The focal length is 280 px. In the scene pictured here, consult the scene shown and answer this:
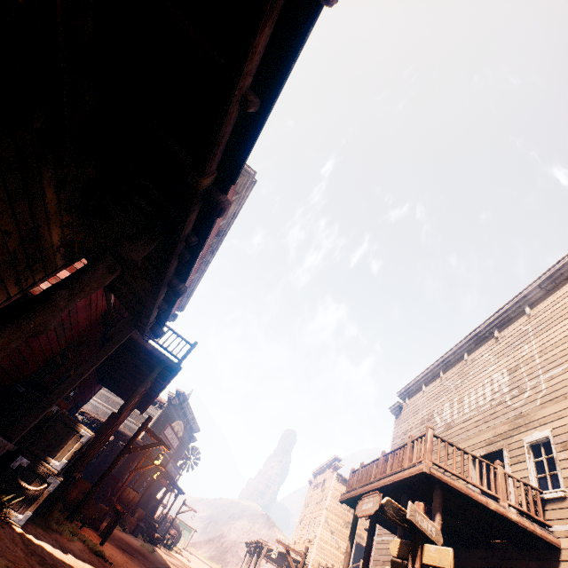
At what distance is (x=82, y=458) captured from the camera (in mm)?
7969

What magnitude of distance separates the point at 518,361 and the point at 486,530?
5561 mm

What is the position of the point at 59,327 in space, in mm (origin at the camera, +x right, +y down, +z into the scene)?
(-6121, 1200, 7758)

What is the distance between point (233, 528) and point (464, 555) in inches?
2944

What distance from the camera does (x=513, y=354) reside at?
426 inches

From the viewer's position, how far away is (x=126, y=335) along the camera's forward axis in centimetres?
577

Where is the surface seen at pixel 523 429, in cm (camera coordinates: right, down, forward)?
(745, 455, 885)

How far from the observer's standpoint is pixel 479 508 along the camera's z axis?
288 inches

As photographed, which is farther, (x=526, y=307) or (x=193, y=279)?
(x=193, y=279)

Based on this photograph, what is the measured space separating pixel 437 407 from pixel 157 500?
1023 inches

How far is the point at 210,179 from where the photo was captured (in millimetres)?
2871

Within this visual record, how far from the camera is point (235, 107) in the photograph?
232 cm

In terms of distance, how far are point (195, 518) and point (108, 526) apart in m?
83.4

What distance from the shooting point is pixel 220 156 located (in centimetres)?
276

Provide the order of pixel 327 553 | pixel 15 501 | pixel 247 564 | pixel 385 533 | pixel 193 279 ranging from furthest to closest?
pixel 247 564
pixel 327 553
pixel 193 279
pixel 385 533
pixel 15 501

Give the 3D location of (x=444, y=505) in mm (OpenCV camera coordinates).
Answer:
(4548, 6286, 8062)

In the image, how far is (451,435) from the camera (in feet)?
39.7

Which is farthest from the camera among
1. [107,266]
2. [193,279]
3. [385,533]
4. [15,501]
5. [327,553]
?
[327,553]

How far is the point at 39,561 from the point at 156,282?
5.01 m

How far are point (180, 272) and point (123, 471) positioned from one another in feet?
79.5

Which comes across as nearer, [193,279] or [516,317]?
[516,317]

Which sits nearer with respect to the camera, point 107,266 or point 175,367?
point 107,266

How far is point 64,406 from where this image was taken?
899cm
